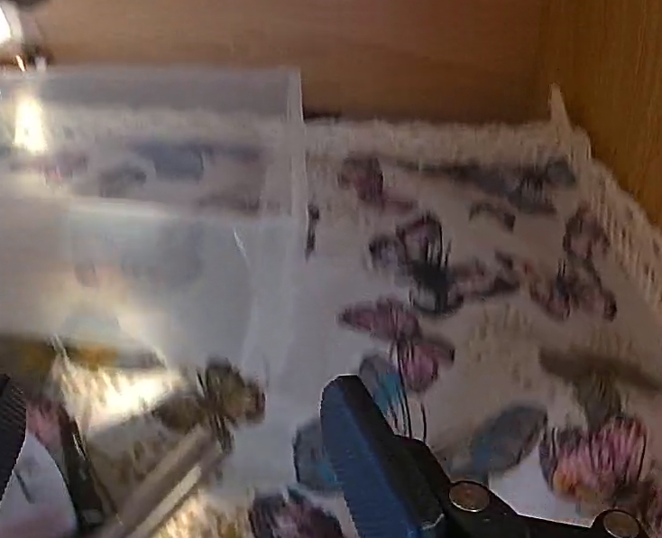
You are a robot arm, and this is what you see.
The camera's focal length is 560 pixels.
Given pixel 473,437 and pixel 69,468, return the one closer to the camera. Tell me briefly.
Pixel 69,468 is the nearer one.
Taking 100 mm as the threshold, is pixel 575,482 beyond it from the camera? (yes/no)
Yes.
Pixel 628,458 — depth? Roughly is fine. Tell me briefly.
Approximately 196 mm.
Please report the distance between the lens and pixel 96,411. Roughly is fine. Tell me briefly.
Looks like 193 mm.
Quick one: pixel 321,88 nearer the lens than pixel 245,86? (yes/no)
No.
Checking: how far is pixel 245,86 from pixel 628,458? Roughly is fine. Tell me briefly.
I'd say 272 mm.
Could you work out the distance between pixel 575,482 and pixel 69,468? Roughly is fine. Tell me briefly.
186 mm or so.
